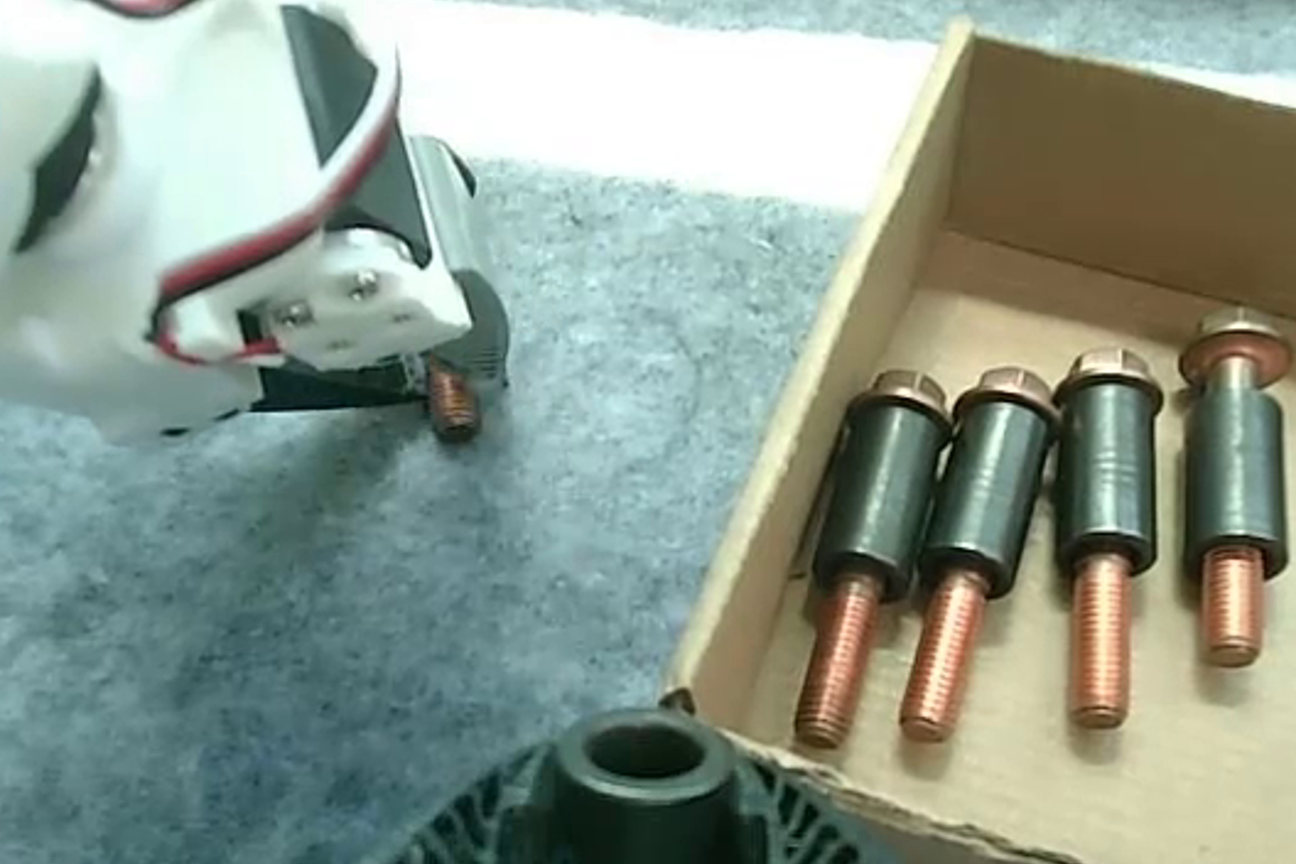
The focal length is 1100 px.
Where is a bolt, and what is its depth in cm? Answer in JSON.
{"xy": [897, 423], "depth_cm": 20.5}
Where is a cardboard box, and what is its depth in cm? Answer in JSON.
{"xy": [1245, 850], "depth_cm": 18.5}
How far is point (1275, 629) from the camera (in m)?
0.204
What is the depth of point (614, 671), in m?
0.202
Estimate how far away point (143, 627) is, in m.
0.206
